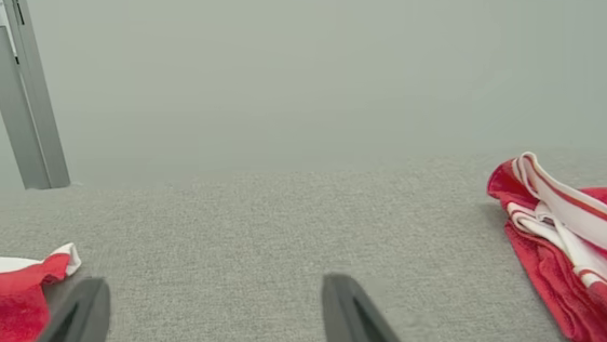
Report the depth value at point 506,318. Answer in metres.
0.284 metres
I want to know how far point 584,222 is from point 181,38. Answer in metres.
0.530 metres
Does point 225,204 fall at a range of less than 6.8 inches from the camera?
no
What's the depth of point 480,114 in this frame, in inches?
32.0 inches
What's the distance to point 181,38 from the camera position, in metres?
0.702 metres
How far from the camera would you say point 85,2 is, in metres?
0.664 metres
